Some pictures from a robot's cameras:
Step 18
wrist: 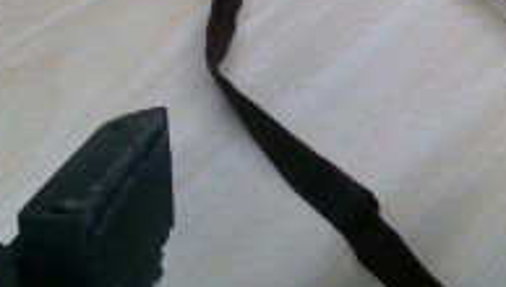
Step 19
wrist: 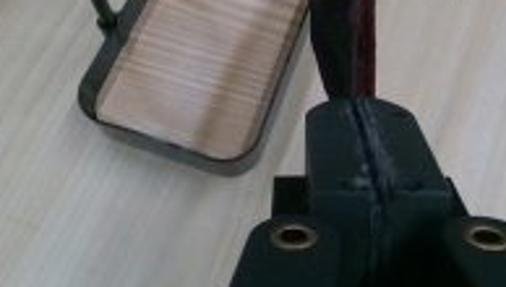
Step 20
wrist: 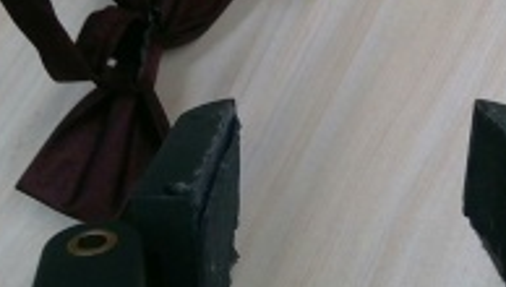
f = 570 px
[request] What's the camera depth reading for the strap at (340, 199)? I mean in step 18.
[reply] 0.156 m
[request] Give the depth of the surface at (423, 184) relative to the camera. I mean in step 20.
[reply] 0.212 m
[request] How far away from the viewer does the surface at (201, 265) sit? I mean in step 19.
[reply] 0.296 m
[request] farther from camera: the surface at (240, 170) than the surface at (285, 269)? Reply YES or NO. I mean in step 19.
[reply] YES
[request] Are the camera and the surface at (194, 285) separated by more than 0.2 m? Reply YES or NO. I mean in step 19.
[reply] YES
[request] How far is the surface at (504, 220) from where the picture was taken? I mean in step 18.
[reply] 0.151 m
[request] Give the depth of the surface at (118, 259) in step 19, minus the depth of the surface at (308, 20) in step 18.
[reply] 0.117 m
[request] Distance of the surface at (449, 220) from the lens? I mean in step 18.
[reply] 0.153 m
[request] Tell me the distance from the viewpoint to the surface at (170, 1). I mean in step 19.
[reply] 0.338 m
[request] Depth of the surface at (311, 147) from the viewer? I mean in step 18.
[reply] 0.165 m
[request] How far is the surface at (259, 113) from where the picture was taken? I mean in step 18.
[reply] 0.167 m
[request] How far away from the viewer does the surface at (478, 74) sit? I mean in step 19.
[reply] 0.321 m
